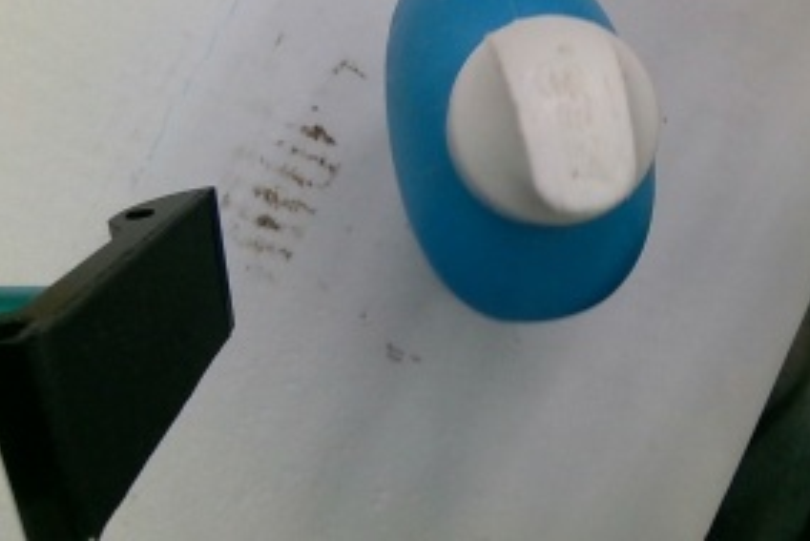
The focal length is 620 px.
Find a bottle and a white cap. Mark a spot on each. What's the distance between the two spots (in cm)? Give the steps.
Bottle: pixel (522, 113), depth ≈ 8.8 cm
White cap: pixel (553, 133), depth ≈ 8.7 cm
Offset across the image ≈ 0.5 cm
Depth offset = 8.8 − 8.7 = 0.1 cm
Total distance = √(offset across the image² + depth offset²) = √(0.5² + 0.1²) = 0.5 cm
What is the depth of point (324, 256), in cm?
27.6
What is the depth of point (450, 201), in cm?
11.2
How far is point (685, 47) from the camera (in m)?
0.294
